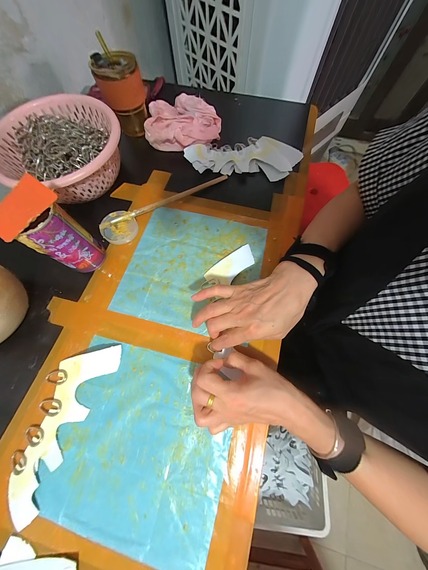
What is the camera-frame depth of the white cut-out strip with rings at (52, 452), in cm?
26.3
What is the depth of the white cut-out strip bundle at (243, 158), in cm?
40.0
